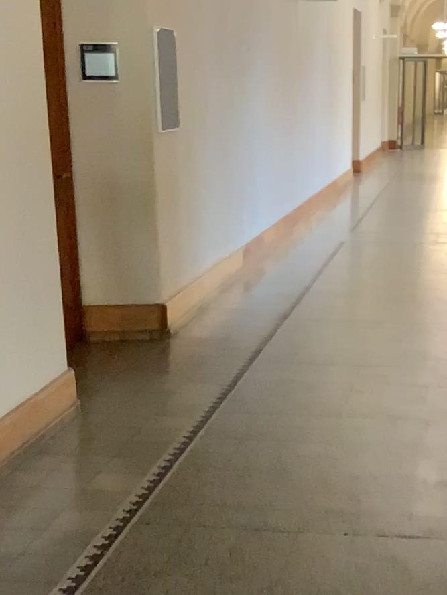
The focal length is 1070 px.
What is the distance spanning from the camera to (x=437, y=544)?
3.57m

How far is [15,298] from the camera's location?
4605 mm

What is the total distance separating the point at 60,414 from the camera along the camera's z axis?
5012 millimetres

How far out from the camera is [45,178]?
503 cm

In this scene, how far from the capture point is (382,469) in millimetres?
4272

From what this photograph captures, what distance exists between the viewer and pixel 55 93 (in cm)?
512

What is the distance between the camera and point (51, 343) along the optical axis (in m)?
5.02

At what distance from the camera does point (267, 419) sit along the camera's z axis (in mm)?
4937

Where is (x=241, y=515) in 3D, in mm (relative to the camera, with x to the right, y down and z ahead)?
(64, 795, 3893)

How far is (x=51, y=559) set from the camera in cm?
356
